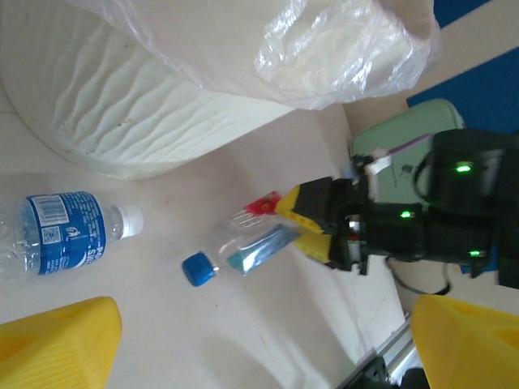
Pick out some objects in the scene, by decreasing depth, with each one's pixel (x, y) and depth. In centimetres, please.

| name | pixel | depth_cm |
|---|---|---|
| green case | [430, 117] | 61.5 |
| white trash bin | [90, 91] | 21.6 |
| clear plastic bag | [297, 53] | 14.1 |

